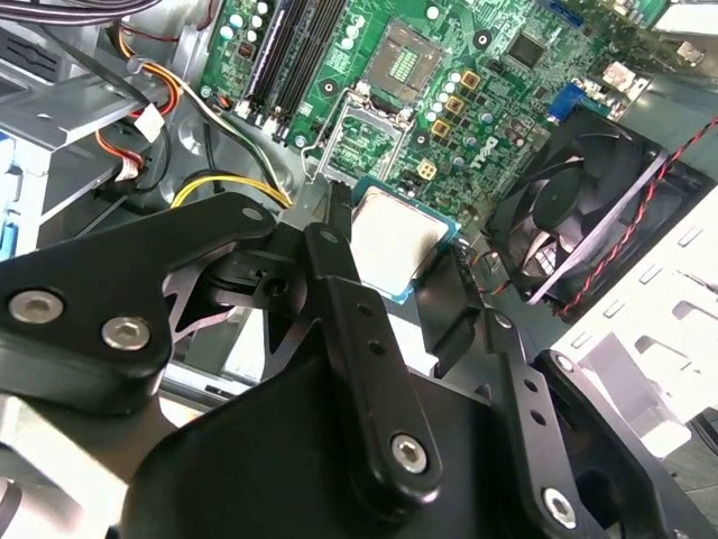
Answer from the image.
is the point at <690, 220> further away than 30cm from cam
No
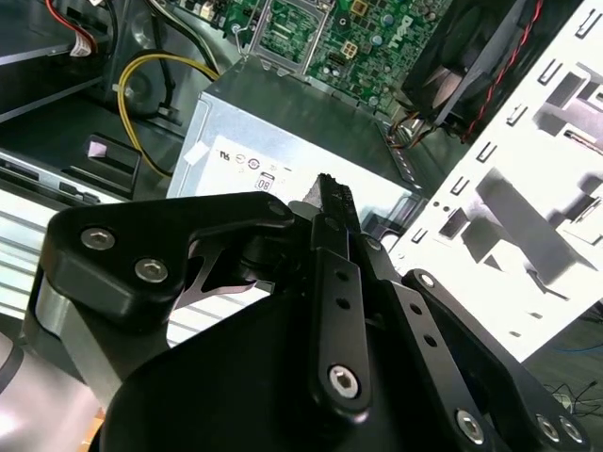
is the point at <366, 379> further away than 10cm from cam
No
